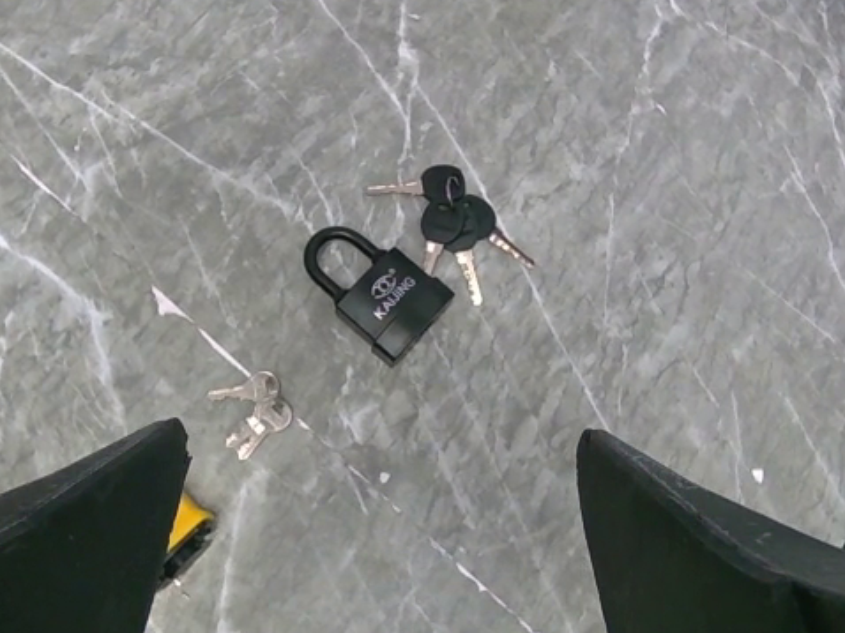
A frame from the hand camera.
left or right from the jaws to the bare metal keys at (257, 412) - left
the black-headed keys at (456, 225) left or right of hand - right
the black padlock from gripper fingertips - 0.254 metres
axial distance tip to the bare metal keys at (257, 412) - 0.147 metres
the black-headed keys at (456, 225) approach depth from the jaw tips - 0.258 metres
